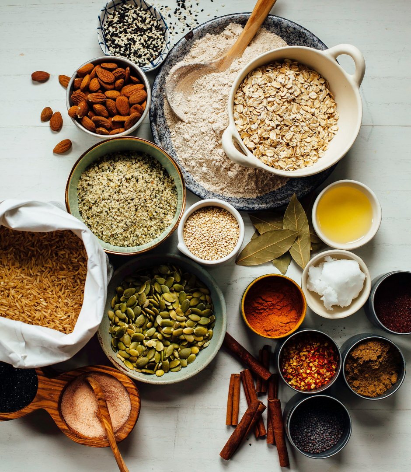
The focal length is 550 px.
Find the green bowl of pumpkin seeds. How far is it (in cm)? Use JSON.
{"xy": [162, 319], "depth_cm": 69.5}
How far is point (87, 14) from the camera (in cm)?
73.3
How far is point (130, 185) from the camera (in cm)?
67.9
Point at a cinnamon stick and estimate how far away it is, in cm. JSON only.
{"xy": [270, 396], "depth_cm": 71.8}
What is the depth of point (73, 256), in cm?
65.7
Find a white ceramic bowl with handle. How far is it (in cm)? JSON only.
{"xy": [339, 90], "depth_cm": 66.9}
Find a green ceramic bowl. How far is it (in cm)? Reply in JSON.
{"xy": [203, 353], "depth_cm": 70.3}
